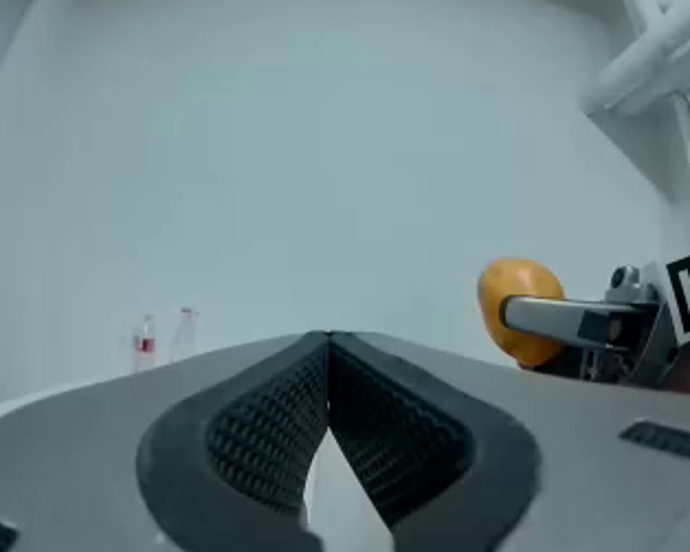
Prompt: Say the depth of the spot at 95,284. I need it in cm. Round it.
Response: 132 cm.

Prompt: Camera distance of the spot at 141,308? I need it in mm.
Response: 1341 mm.

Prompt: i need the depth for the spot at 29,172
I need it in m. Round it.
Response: 1.33 m.

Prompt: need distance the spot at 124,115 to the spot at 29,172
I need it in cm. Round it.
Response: 65 cm.

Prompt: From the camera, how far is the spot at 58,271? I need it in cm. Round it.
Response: 131 cm.

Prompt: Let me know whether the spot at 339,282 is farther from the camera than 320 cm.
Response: No.

